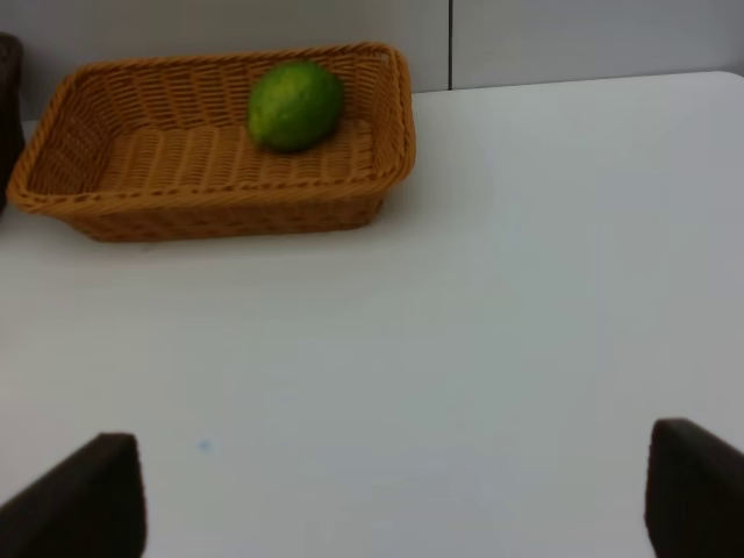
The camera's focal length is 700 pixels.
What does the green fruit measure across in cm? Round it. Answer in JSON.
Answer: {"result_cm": 8}
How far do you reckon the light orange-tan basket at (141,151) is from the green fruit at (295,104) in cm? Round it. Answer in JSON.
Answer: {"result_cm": 16}
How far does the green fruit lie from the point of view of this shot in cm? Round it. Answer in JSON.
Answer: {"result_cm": 57}
